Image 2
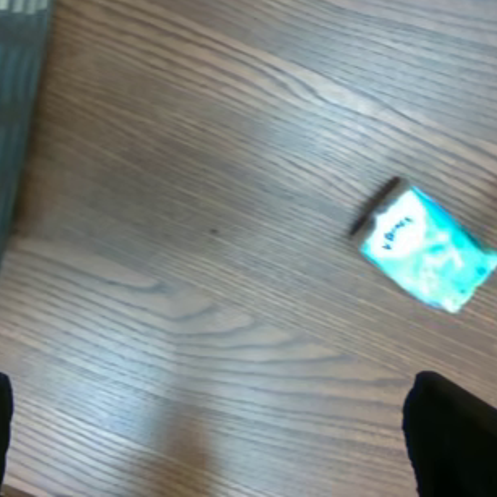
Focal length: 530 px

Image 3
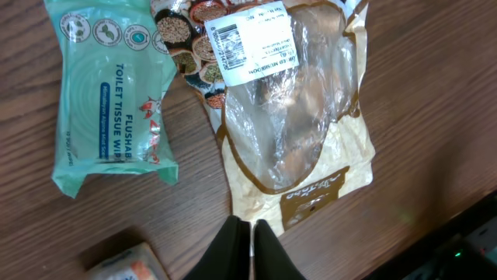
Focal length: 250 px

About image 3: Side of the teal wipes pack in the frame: left.
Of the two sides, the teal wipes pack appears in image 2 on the right.
